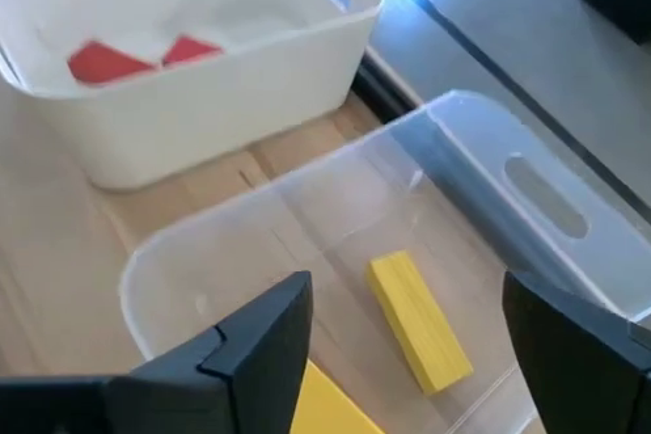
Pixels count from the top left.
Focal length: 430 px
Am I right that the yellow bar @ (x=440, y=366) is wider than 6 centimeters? no
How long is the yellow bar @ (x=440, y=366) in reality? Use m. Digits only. 0.072
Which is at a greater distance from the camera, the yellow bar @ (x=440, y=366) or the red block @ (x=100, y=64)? red block
